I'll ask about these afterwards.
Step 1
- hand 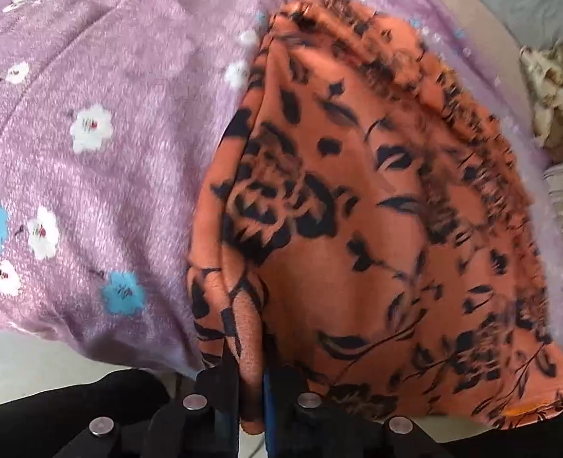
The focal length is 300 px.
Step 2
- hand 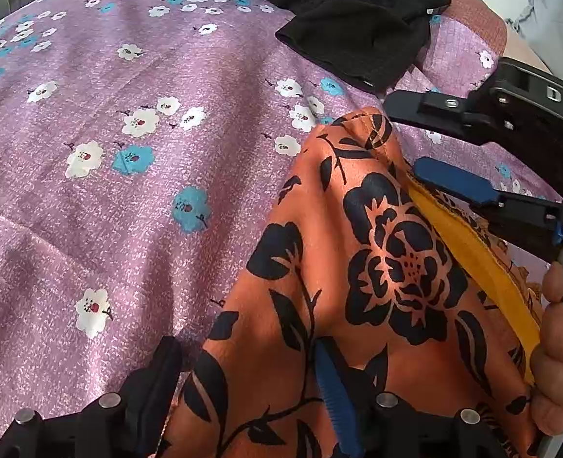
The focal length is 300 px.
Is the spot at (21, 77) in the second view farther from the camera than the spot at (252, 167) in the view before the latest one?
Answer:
Yes
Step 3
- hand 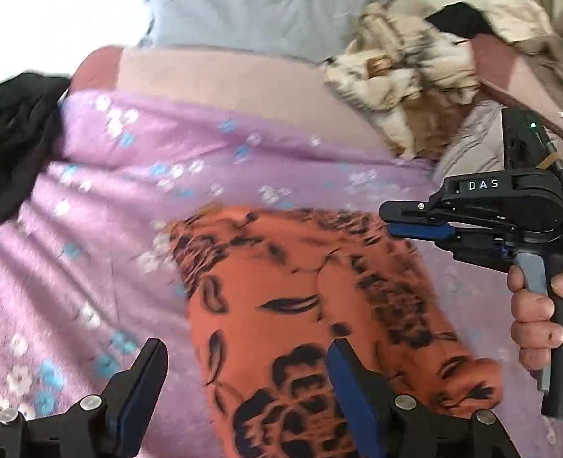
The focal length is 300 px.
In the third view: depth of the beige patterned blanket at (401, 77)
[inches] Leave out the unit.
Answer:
24.6
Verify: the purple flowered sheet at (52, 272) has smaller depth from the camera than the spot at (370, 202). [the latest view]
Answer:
Yes
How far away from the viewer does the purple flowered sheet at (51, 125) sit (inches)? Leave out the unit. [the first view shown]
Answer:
4.2
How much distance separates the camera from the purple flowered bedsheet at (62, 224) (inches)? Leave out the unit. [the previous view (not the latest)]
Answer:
4.5
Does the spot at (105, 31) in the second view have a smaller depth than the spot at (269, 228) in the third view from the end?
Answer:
No
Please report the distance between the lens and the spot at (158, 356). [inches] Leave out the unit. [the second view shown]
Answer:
3.5
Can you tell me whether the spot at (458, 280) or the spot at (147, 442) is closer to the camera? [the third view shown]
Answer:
spot at (147, 442)
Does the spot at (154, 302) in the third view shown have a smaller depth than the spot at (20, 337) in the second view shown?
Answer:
No
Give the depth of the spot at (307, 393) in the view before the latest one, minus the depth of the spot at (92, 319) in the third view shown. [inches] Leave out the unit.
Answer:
-4.2
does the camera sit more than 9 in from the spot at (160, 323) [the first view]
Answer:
No
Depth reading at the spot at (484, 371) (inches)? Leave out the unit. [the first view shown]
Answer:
6.9
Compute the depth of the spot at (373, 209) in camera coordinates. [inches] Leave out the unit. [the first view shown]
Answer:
6.1
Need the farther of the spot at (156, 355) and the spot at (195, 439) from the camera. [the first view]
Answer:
spot at (156, 355)
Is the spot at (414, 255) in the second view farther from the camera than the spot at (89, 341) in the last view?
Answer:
No
